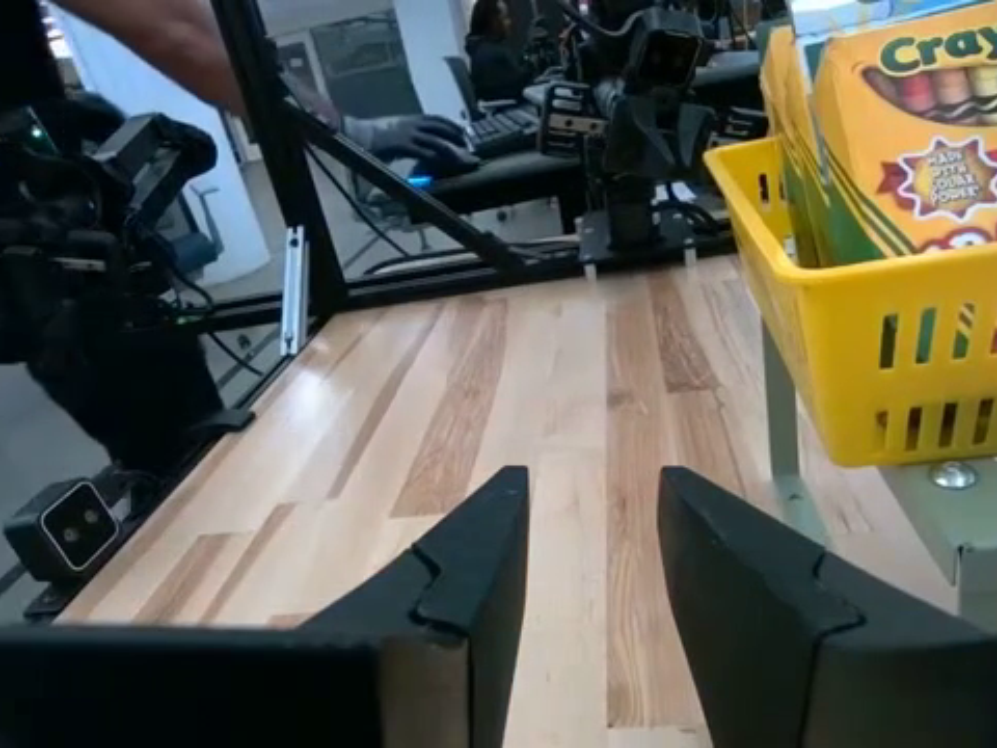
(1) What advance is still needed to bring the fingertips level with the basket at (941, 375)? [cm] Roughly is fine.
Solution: 4 cm.
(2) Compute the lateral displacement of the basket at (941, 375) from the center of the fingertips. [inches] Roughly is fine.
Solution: 3 in right.
